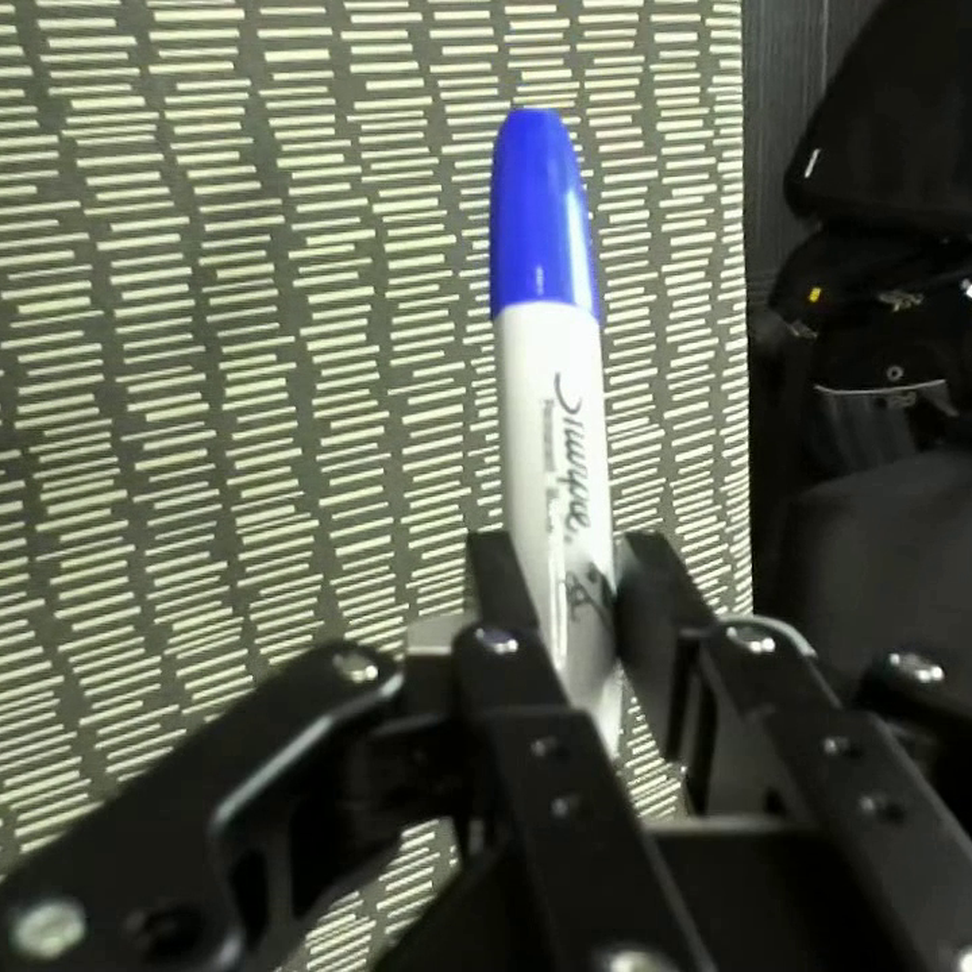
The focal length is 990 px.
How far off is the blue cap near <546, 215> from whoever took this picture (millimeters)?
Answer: 192
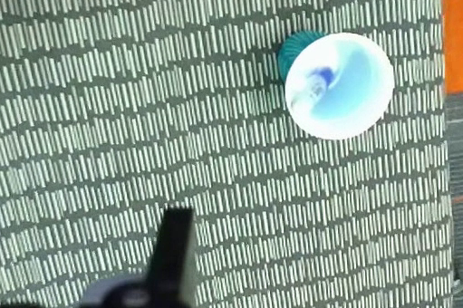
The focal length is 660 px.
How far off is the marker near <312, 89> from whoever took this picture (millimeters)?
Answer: 623
